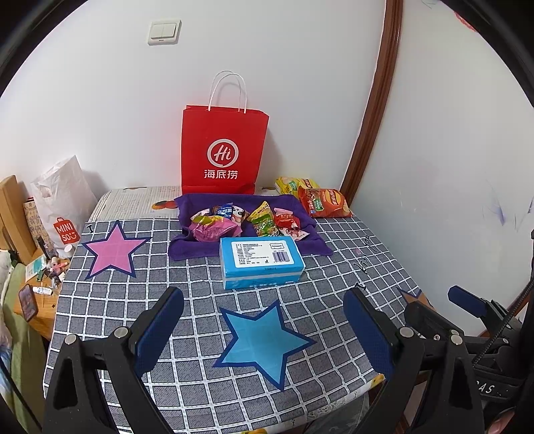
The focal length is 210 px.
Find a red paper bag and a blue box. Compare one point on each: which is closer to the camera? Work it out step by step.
Red paper bag: at (223, 141), depth ~ 49.2 cm
Blue box: at (251, 261), depth ~ 37.1 cm
Comparison: 37.1 < 49.2
Answer: blue box
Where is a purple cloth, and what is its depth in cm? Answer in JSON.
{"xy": [184, 246], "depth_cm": 40.2}
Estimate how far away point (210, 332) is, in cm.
29.7
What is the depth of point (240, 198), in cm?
59.0
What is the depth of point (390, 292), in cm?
43.6
